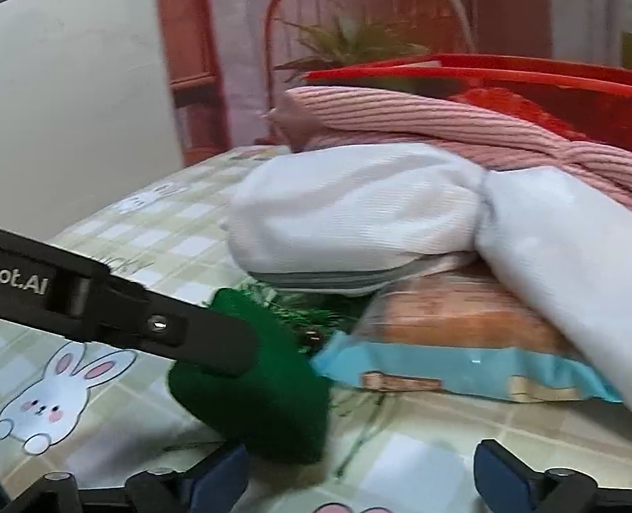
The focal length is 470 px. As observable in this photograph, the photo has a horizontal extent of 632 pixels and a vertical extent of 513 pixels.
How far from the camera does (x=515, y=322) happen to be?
0.568 feet

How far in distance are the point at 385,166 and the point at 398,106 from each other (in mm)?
41

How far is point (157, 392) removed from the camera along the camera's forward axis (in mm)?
237

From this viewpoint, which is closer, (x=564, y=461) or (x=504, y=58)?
(x=564, y=461)

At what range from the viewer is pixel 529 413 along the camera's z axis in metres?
0.18

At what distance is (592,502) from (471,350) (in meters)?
0.11

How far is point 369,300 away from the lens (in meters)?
0.22

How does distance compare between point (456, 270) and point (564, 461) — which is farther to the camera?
point (456, 270)

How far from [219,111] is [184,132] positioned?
150 mm

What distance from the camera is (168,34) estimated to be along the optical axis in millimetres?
997

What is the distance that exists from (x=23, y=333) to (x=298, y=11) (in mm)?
691

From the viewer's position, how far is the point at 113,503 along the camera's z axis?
7.6 centimetres

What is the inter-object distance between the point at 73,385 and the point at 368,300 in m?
0.18

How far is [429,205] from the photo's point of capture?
212 mm

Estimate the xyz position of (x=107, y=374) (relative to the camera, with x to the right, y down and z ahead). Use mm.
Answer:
(-126, 65, 258)

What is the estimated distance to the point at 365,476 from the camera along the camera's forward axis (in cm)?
17.0

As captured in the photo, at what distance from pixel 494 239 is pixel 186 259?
26.3 cm

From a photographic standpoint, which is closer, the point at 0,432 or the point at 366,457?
the point at 366,457

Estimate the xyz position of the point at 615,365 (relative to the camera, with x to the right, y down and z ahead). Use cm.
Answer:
(10.8, 3.6, 14.3)

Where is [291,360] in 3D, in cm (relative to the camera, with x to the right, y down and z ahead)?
(-0.9, 3.9, 17.6)

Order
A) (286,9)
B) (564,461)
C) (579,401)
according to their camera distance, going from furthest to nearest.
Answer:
1. (286,9)
2. (579,401)
3. (564,461)

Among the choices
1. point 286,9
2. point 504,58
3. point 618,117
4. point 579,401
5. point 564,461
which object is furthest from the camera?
point 286,9

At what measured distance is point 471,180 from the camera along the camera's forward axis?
21.4 cm
